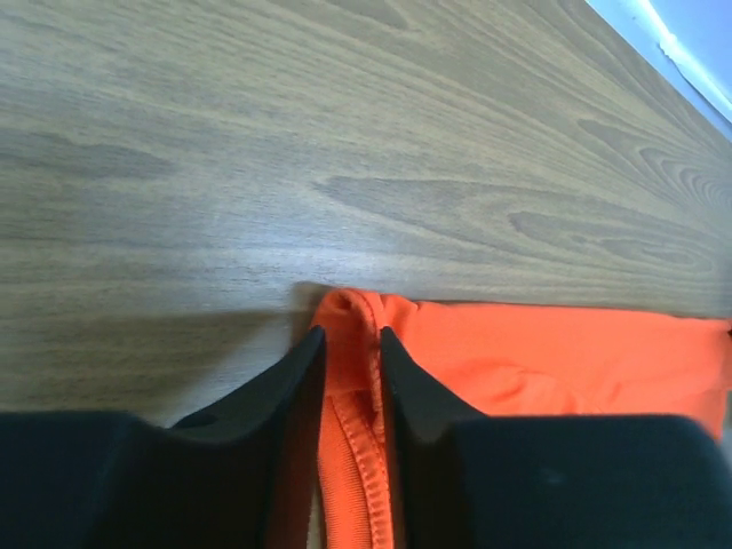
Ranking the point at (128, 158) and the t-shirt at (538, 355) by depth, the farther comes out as the t-shirt at (538, 355).
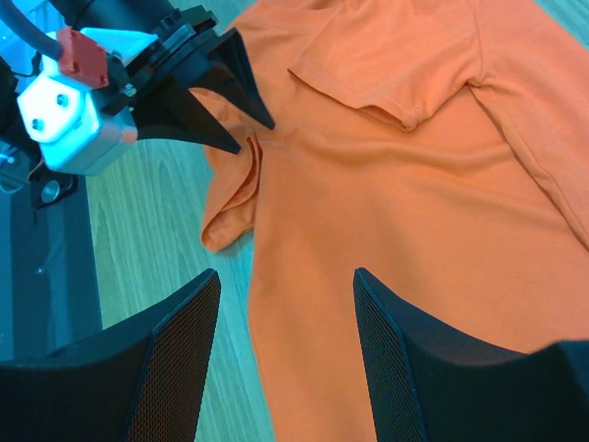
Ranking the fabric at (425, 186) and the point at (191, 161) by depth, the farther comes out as the point at (191, 161).
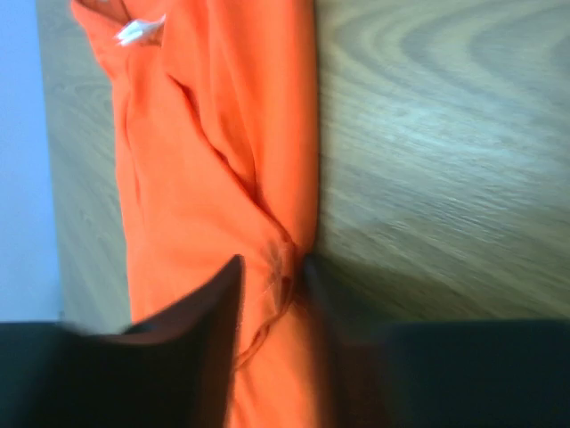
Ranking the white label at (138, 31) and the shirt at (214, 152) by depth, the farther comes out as the white label.
